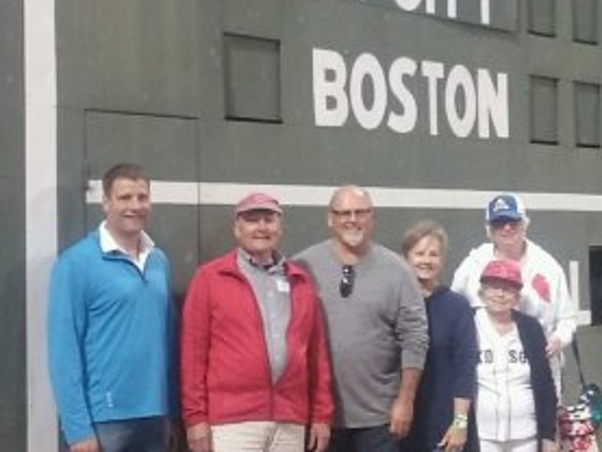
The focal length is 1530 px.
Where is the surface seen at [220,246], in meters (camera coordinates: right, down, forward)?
(-0.31, 0.08, 6.01)

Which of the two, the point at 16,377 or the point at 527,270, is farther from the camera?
the point at 527,270

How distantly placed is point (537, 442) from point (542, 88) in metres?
2.30

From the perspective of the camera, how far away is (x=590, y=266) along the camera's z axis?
8.03 m

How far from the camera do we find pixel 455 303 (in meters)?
6.12

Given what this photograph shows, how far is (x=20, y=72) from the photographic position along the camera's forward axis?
5311 mm

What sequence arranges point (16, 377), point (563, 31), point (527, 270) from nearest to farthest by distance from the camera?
point (16, 377)
point (527, 270)
point (563, 31)

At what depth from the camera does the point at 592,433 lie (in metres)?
6.51

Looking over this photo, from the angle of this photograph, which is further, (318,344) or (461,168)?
(461,168)

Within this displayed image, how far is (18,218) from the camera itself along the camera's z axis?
208 inches

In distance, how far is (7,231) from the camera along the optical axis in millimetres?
5244

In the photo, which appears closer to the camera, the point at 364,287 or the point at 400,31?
the point at 364,287

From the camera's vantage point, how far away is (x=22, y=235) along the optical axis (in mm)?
5291

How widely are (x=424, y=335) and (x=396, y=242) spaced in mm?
1079

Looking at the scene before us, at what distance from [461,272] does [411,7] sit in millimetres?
1295

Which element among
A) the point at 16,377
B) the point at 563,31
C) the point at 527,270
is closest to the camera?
the point at 16,377

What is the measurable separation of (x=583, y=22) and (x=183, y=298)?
3.32 meters

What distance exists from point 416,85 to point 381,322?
1543 mm

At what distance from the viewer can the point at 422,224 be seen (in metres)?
6.21

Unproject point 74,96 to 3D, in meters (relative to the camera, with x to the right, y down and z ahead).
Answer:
(-0.79, -0.46, 5.50)

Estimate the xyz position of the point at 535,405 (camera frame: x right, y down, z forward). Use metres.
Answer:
(0.95, 0.72, 6.14)

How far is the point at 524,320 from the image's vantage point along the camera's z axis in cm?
620

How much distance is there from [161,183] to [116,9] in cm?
66
